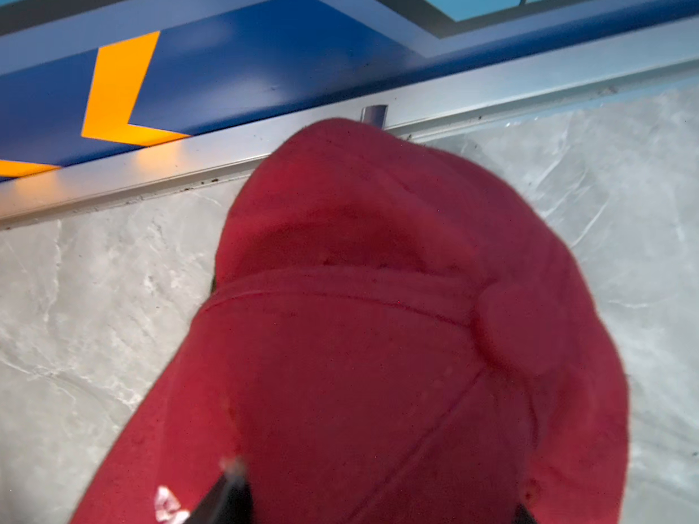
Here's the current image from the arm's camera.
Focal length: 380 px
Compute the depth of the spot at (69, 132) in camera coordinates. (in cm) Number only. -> 21.0
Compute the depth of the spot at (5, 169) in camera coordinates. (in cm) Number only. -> 23.1
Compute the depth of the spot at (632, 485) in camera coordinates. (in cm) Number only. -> 15.4
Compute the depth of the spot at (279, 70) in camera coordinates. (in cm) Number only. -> 19.3
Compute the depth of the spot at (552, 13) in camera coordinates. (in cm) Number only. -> 18.7
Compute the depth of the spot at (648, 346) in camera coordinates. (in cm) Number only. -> 16.1
